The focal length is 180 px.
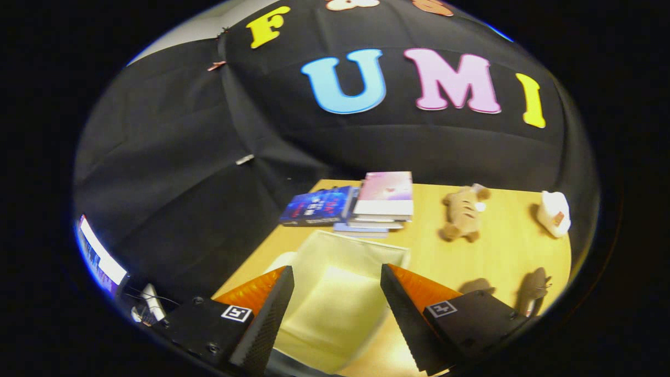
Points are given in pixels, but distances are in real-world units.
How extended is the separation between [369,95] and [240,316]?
0.736m

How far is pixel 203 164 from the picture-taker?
0.695m

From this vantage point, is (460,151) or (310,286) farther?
(460,151)

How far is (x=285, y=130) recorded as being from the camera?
83.2 centimetres

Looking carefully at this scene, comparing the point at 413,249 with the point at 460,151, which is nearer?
the point at 413,249

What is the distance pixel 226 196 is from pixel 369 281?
78.2cm

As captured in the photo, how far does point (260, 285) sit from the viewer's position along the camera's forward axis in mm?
101

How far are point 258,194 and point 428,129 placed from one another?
88.7 centimetres

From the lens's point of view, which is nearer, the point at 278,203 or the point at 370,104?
the point at 370,104

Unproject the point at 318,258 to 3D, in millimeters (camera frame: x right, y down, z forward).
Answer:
(-36, 173, 363)

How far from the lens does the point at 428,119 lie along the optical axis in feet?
1.855

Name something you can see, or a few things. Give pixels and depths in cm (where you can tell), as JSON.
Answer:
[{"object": "blue book", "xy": [317, 206], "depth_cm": 59.5}, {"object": "storage box", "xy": [333, 300], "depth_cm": 33.3}, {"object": "bench", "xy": [504, 250]}, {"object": "brown plush toy", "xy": [464, 214], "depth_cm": 39.1}]

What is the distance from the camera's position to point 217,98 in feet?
2.238

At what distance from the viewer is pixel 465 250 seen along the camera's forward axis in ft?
1.163

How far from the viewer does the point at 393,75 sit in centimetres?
50.4

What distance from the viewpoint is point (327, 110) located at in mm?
695

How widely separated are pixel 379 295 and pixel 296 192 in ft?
2.641

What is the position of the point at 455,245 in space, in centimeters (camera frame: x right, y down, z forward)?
(32.0, 16.9, 38.2)
